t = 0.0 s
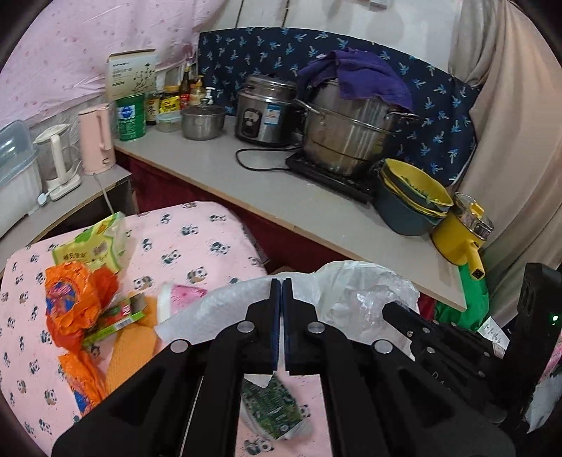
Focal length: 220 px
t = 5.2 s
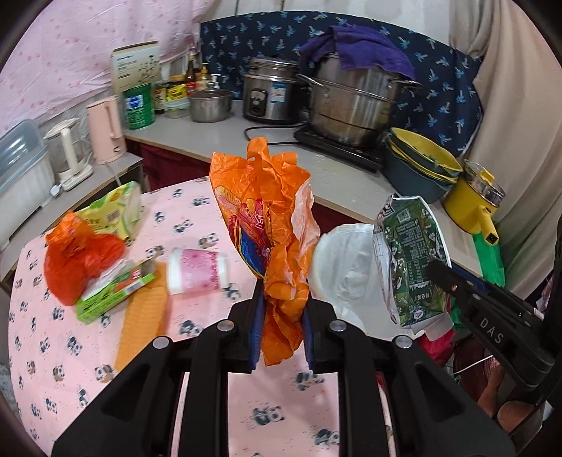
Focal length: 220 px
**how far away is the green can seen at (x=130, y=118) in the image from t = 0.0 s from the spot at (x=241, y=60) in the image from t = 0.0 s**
Around 600 millimeters.

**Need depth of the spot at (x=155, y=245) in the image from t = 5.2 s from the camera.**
Around 344 millimeters.

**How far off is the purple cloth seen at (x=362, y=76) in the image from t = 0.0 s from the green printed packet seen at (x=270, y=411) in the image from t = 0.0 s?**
Around 642 millimeters.

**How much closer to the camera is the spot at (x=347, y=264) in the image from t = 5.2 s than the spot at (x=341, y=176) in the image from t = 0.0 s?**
132 millimeters.

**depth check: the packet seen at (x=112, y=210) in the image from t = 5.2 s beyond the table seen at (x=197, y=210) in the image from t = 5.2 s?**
No.

